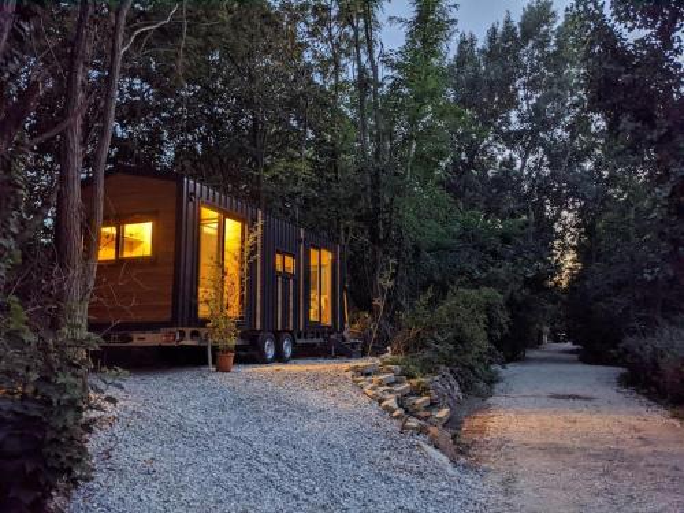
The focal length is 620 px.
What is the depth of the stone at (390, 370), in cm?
774.2
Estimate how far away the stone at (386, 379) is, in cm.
728.5
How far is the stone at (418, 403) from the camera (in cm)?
677.9
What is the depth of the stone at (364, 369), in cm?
777.3
